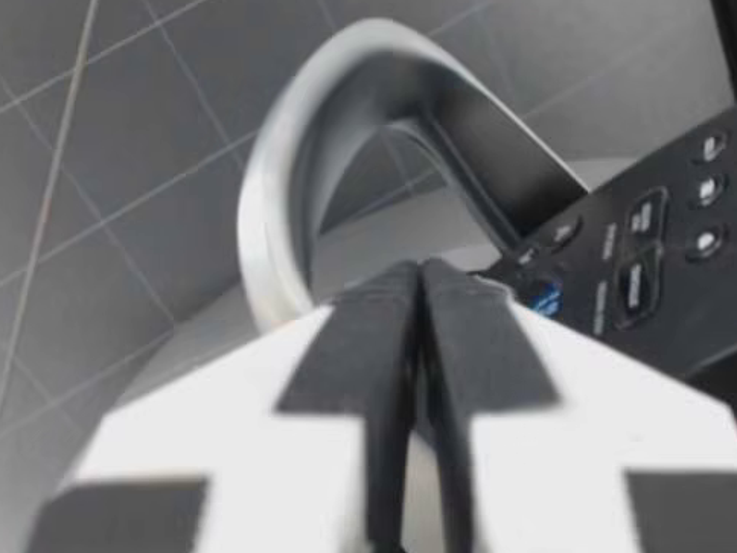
Q: Need to know the nearer one: the surface at 486,367 or the surface at 421,203.
A: the surface at 486,367
Q: Need to know the nearer one: the surface at 355,334 or the surface at 128,302.
A: the surface at 355,334
Q: Please report the distance between the lens and the surface at 133,75. In millimetres, please.
A: 305 mm
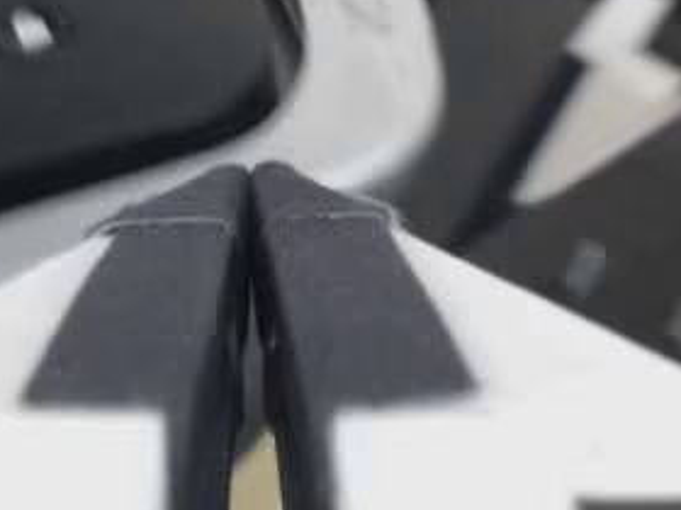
Q: Need to know the nearer one: the surface at 127,127 or the surface at 665,195.
A: the surface at 127,127
Q: Need to know the nearer one: the surface at 494,6 or the surface at 346,370.
A: the surface at 346,370
Q: Please report the distance between the lens and the surface at 677,341. In millimetres, please.
A: 527 mm
